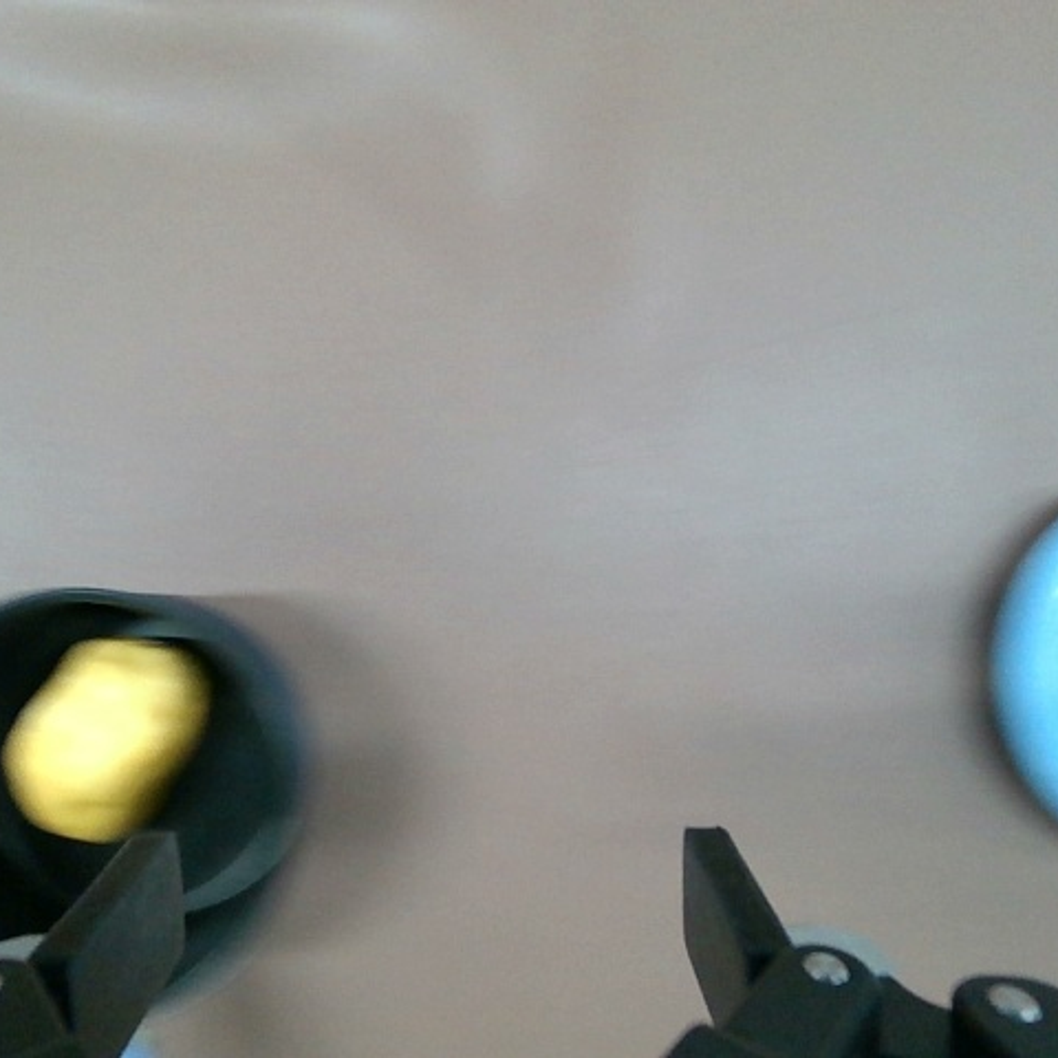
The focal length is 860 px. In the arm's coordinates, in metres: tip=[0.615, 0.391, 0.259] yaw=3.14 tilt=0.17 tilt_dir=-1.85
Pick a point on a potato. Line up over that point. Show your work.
Potato: at (98, 748)
Going straight down, the gripper lands at: (437, 677)
Offset right in the image ~ -0.144 m
Offset up in the image ~ -0.020 m
Image right, in the arm's axes = (cos(yaw), sin(yaw)) = (cos(3.14), sin(3.14)) = (-1.000, 0.002)
Image up, in the arm's axes = (-sin(yaw), cos(yaw)) = (-0.002, -1.000)
Move = offset right * image right + offset up * image up = -0.144 * (-1.000, 0.002) + (-0.020) * (-0.002, -1.000) = (0.144, 0.020) m
Target = tip + move = (0.615, 0.391) + (0.144, 0.020) = (0.759, 0.411) m
Distance to move = sqrt(0.144**2 + 0.020**2) = 0.145 m
Lined up already (within 0.02 m)? 0.145 >= 0.02, so no
